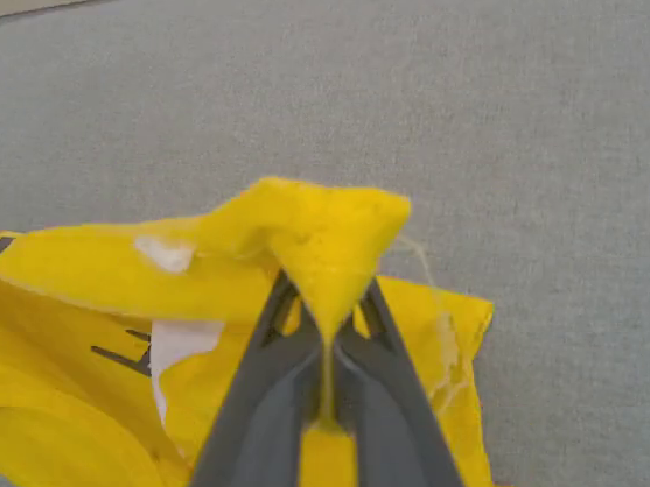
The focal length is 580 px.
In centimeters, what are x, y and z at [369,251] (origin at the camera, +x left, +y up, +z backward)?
(-0.8, -0.1, -9.7)

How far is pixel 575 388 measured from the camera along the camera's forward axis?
23.9cm

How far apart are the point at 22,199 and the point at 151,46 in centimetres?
16.3

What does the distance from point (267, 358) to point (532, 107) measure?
10.23 inches

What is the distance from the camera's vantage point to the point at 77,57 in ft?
1.67

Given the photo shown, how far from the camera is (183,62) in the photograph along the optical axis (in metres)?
0.44

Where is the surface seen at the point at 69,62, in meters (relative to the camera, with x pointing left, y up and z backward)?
(0.235, 0.167, -0.511)

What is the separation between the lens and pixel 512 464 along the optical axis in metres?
0.24

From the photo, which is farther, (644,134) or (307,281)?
(644,134)

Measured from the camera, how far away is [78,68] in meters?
0.50

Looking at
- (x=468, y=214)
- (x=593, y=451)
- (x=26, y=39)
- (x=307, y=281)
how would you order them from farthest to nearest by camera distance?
(x=26, y=39)
(x=468, y=214)
(x=593, y=451)
(x=307, y=281)

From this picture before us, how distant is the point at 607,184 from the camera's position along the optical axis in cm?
26.6

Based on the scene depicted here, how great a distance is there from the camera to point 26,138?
47.8 cm

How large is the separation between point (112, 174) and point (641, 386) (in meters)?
0.34

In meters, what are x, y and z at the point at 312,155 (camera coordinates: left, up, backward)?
(0.007, 0.052, -0.338)

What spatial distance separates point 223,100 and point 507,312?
241 millimetres

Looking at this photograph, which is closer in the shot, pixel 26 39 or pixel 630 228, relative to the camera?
pixel 630 228

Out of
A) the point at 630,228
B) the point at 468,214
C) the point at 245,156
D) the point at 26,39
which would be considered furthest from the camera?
the point at 26,39

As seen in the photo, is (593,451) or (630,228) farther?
(630,228)

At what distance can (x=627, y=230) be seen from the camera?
0.26 m

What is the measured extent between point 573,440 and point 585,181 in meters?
0.12

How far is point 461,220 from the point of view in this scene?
28.5cm

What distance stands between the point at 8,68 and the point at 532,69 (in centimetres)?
50.6
